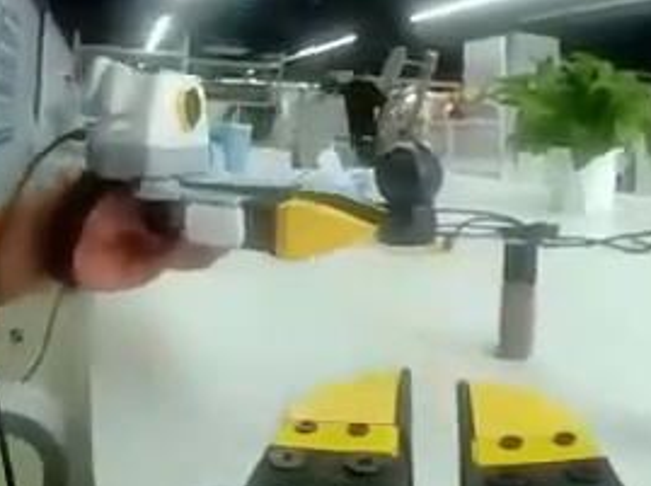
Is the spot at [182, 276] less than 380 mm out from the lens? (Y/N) N.
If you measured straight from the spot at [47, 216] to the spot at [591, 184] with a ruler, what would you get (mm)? Roughly 902 mm.
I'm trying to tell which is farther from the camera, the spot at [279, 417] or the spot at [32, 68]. The spot at [32, 68].
